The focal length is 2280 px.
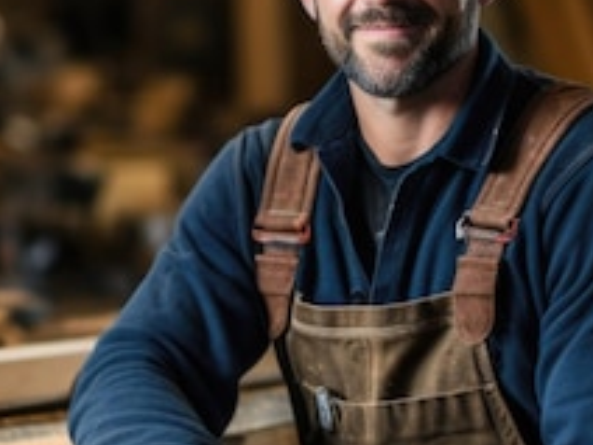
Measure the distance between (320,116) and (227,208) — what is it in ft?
0.54

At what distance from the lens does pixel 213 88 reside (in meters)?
12.7

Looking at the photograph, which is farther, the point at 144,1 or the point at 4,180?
the point at 144,1

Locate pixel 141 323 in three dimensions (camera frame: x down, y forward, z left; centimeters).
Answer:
(13, 285, 19)

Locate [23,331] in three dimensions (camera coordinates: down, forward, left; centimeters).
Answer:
(18, 377, 45)

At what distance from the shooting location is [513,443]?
8.75 ft

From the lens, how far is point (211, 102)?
40.6 feet

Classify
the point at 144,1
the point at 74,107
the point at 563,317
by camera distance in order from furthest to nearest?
1. the point at 144,1
2. the point at 74,107
3. the point at 563,317

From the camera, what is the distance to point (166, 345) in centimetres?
282

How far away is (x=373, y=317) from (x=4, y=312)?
1265 millimetres

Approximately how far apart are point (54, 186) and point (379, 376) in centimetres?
481

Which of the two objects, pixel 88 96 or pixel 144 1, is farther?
pixel 144 1

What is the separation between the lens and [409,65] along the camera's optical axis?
8.98ft

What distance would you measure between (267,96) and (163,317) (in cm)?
613

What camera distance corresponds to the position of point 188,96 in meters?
11.1

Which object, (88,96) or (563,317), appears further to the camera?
(88,96)

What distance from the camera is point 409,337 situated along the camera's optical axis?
2686 mm

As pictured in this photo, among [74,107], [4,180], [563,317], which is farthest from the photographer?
[74,107]

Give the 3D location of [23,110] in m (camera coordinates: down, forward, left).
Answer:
(-0.48, 9.70, 1.16)

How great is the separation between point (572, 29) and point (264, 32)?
1214 mm

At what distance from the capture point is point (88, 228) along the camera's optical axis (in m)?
6.89

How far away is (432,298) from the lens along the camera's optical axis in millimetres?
2690

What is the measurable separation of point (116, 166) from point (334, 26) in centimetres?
678
